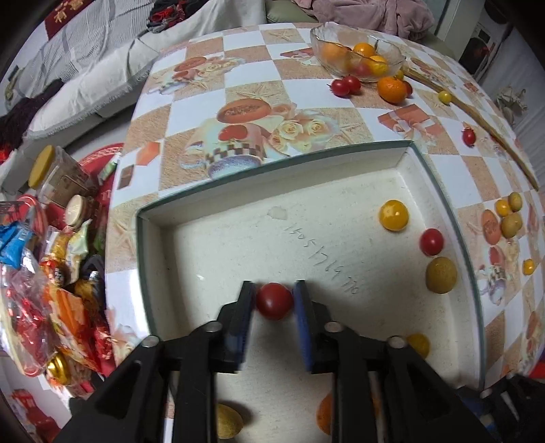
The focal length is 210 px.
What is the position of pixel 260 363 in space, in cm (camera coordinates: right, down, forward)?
(-0.9, 8.4, 11.5)

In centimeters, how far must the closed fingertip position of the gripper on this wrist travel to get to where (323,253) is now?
3.9

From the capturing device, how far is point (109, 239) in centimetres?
14.8

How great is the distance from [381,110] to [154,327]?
0.28 metres

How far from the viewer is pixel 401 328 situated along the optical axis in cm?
11.8

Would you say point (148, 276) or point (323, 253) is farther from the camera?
point (323, 253)

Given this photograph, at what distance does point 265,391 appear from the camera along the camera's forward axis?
10.9 centimetres

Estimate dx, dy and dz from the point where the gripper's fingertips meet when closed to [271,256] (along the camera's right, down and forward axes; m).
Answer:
(-0.002, -0.019, 0.006)

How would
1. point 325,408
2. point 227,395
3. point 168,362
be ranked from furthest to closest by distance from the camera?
point 227,395, point 325,408, point 168,362

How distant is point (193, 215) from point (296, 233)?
0.237ft

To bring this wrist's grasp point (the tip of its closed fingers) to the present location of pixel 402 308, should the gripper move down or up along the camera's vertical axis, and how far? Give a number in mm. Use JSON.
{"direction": "down", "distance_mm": 19}

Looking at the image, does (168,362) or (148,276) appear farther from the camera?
(148,276)

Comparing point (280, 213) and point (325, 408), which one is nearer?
point (325, 408)

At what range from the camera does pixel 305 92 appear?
0.19m

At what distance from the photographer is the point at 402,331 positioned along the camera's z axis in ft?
0.38

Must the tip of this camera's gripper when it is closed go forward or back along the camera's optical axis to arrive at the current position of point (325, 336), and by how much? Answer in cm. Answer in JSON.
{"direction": "back", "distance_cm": 5.6}

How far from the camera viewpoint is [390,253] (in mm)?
134

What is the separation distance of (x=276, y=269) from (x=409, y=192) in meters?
0.13

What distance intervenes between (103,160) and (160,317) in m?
0.57

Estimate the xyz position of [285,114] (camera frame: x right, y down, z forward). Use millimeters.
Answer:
(10, -112, 178)

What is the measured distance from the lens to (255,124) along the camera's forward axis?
174mm

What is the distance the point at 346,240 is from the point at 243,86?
20.0cm

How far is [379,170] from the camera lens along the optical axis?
156mm

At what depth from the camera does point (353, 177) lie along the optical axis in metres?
0.15

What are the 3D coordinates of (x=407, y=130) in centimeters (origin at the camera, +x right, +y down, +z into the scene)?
(14.4, -11.1, 17.4)

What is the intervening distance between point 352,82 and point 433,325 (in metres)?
0.25

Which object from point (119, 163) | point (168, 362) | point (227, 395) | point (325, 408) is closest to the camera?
point (168, 362)
